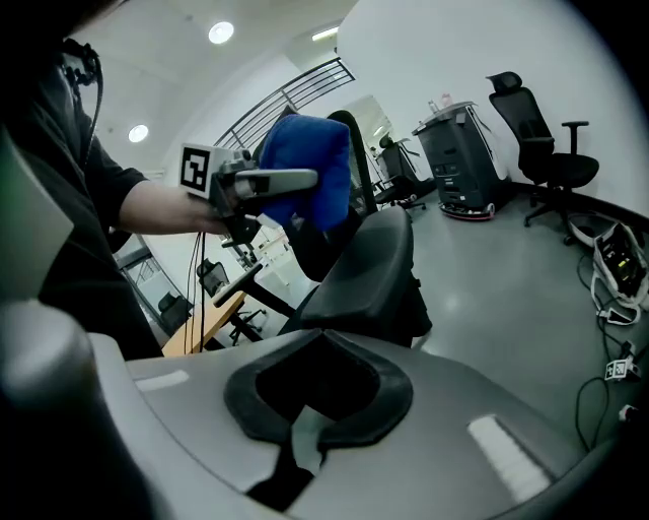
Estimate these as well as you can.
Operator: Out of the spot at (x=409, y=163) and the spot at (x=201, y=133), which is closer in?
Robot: spot at (x=409, y=163)
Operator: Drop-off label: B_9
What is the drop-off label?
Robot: B_9
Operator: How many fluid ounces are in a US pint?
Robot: There are 16 US fluid ounces in a US pint.
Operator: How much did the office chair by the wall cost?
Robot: I can't tell the chair's price from the photo.
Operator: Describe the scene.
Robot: A wide-angle view shows an indoor space with white walls, a grey floor and several black office chairs. A person in dark clothing stands on the left, near a gripper device with a black-and-white marker and a bunched piece of fabric. A dark wheeled machine stands near the wall, and cables and a bag lie on the floor to the right.
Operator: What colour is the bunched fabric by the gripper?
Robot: The fabric is blue.
